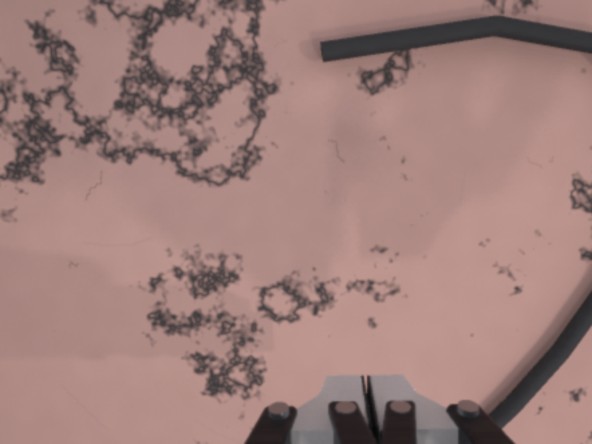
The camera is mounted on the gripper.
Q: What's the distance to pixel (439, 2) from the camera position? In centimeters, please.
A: around 13.0 centimeters
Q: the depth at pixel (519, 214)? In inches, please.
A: around 5.5 inches
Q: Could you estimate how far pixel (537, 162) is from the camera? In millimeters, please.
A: around 137 millimeters
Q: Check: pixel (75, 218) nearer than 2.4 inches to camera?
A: no
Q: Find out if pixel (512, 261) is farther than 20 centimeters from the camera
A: no
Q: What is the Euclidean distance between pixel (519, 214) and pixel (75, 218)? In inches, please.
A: around 5.6 inches
